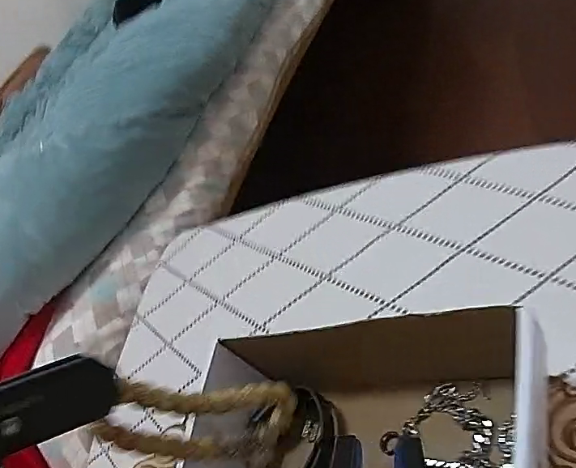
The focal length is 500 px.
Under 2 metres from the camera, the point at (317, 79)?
Yes.
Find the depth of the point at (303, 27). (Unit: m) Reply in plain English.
From where the picture was taken, the point at (303, 27) is about 0.895 metres away.
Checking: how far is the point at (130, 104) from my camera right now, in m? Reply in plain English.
Relative to the camera, the point at (130, 104) sits at a depth of 0.577 metres.
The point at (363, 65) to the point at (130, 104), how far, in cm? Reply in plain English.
The estimated distance from the point at (130, 104) to the point at (363, 65) is 110.9 centimetres.
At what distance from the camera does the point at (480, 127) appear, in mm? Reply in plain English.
The point at (480, 127) lies at roughly 1064 millimetres from the camera.
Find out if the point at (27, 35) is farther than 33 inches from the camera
Yes.
